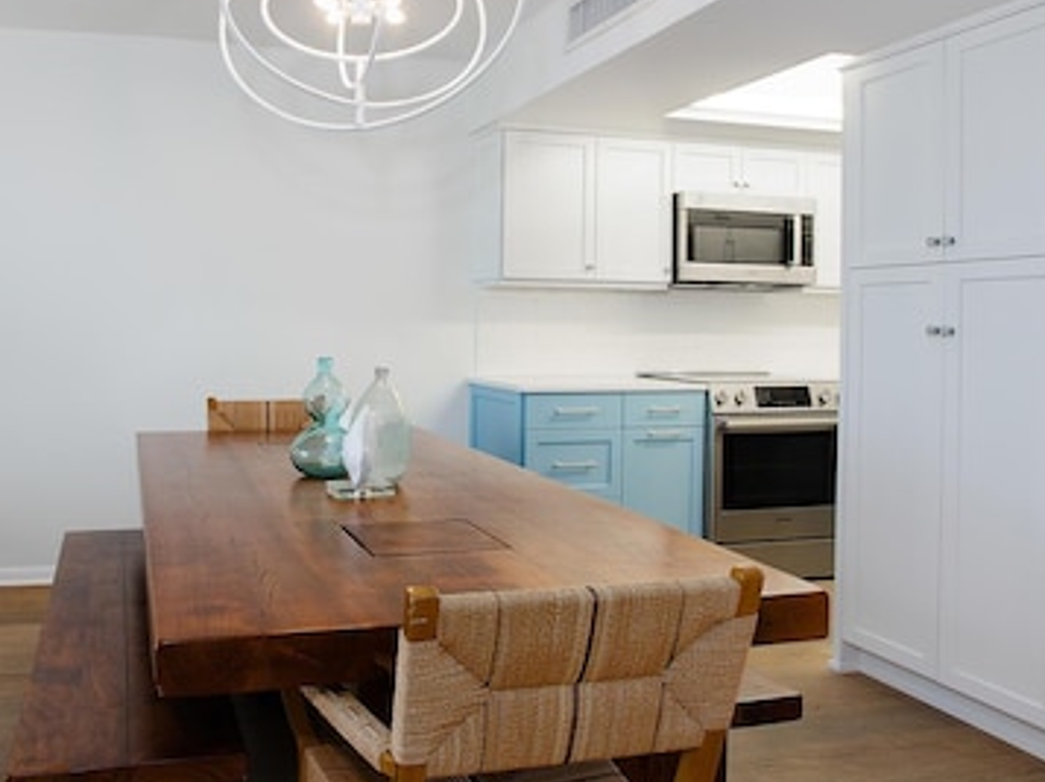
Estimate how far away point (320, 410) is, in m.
2.50
